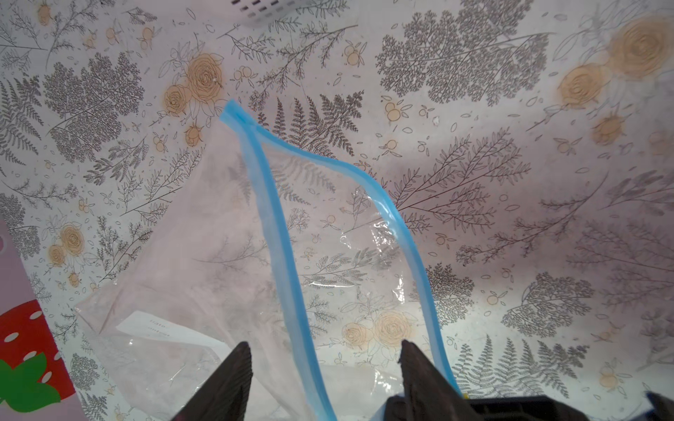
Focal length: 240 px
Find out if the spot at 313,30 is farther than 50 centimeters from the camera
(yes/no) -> no
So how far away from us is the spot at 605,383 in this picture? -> 21.7 centimeters
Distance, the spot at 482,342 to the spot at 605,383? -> 10.8 centimeters
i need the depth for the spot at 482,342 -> 23.3 centimeters
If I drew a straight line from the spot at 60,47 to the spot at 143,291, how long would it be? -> 28.4 centimeters
